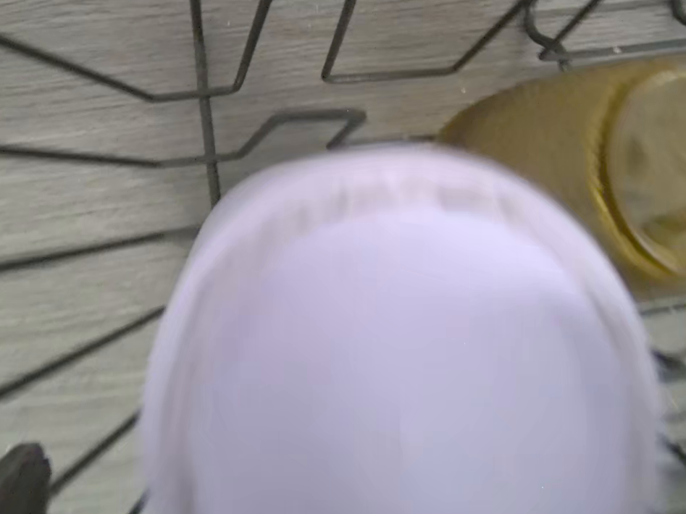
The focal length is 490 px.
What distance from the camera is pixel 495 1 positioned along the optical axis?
8.72 inches

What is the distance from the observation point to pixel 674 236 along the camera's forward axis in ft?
0.414

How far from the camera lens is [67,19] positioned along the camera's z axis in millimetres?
183

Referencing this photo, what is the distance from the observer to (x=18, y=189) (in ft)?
0.599

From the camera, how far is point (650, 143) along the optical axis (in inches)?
4.78

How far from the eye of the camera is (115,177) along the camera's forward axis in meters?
0.191

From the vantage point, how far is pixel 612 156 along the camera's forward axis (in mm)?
120

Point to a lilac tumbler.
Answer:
(392, 384)

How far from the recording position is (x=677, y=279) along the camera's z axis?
12.9 centimetres

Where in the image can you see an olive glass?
(679, 174)
